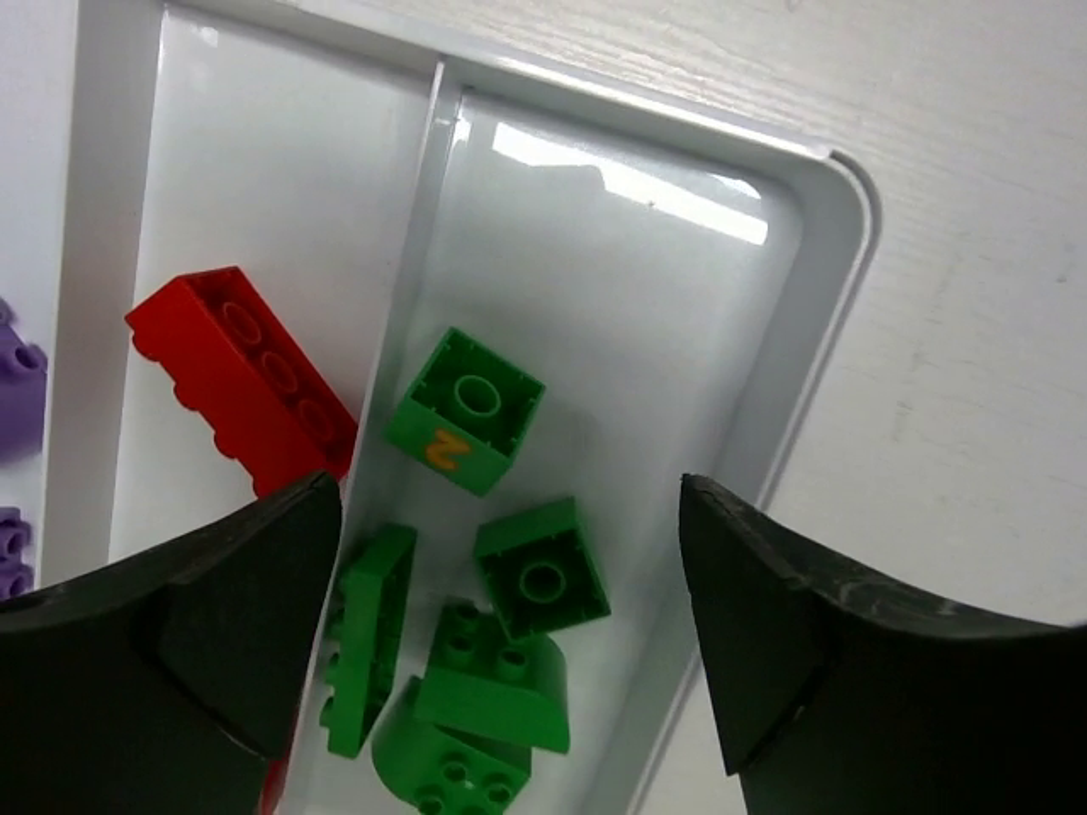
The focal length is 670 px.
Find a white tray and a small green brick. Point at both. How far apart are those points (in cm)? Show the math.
White tray: pixel (658, 253), depth ≈ 18.5 cm
Small green brick: pixel (534, 556), depth ≈ 18.9 cm
Difference in the image plane ≈ 9.1 cm
Depth difference = 18.9 − 18.5 = 0.4 cm
Distance = √(difference in the image plane² + depth difference²) = √(9.1² + 0.4²) = 9.1 cm
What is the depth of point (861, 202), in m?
0.146
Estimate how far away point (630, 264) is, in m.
0.186
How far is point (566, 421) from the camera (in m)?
0.200
